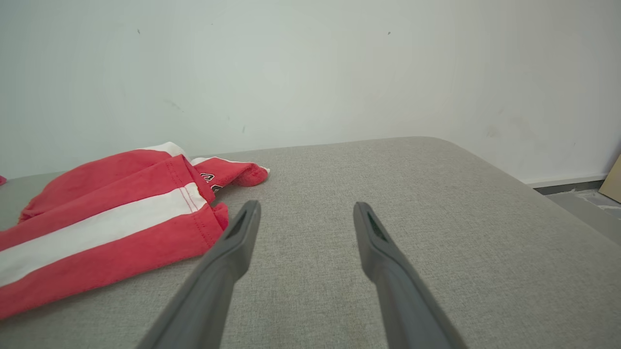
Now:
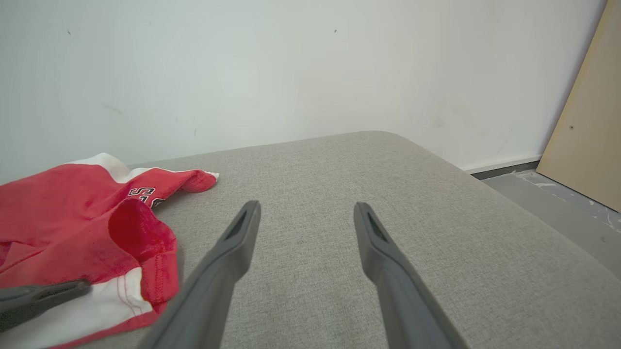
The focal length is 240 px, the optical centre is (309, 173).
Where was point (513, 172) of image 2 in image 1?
[572, 191]
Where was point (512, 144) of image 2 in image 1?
[574, 160]
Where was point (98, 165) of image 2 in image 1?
[165, 151]
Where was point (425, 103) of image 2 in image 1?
[480, 111]
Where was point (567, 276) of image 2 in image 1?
out of view
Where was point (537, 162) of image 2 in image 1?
[601, 181]
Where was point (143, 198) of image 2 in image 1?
[203, 183]
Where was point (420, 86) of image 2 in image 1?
[475, 92]
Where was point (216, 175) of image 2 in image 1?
[268, 171]
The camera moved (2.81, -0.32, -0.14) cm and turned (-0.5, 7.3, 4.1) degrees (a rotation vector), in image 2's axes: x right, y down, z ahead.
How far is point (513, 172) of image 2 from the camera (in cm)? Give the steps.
Same point in image 1: (572, 191)
Lens distortion: too large to triangulate
Depth by eye ≈ 101.4 cm
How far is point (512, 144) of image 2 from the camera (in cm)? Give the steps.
Same point in image 1: (574, 160)
Lens distortion: too large to triangulate
Depth by eye ≈ 91.1 cm
